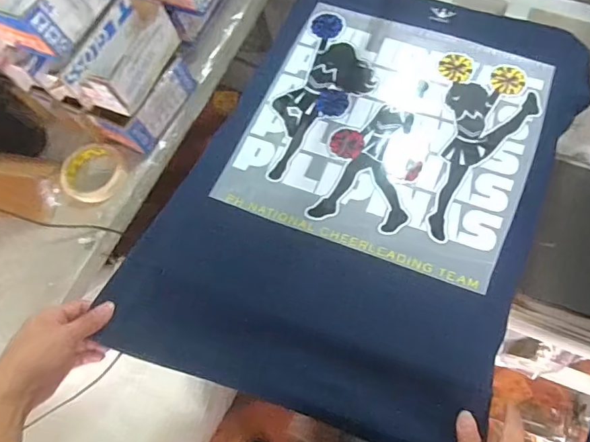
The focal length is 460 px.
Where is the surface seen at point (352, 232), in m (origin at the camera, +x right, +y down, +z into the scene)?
(0.073, 0.013, 0.553)

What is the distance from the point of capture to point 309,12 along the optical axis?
0.696 metres

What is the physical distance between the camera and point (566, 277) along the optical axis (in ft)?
1.879

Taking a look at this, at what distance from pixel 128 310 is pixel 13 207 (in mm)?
344

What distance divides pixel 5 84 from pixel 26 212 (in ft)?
0.661

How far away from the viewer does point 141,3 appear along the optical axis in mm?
742

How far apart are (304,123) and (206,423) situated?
0.704 meters

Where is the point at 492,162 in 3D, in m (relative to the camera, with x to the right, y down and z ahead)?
(0.252, -0.075, 0.553)

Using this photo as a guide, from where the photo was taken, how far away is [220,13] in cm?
91.5

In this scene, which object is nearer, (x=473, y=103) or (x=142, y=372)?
(x=473, y=103)

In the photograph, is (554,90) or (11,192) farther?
(11,192)

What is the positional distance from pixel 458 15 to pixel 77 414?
1014 millimetres

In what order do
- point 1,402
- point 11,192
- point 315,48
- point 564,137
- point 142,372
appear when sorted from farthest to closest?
point 564,137, point 142,372, point 11,192, point 315,48, point 1,402

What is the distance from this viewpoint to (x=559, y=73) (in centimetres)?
59.1

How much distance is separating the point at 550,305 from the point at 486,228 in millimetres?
162

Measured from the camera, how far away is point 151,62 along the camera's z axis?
734mm

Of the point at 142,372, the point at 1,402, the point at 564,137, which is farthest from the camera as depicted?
the point at 564,137

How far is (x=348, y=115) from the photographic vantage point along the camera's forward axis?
24.29 inches

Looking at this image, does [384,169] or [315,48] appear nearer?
[384,169]

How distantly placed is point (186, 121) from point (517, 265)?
1.981ft

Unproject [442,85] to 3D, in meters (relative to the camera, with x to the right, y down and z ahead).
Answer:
(0.205, -0.187, 0.612)

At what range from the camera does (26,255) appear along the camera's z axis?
78.4 cm

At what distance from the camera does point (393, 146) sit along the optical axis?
0.586 metres
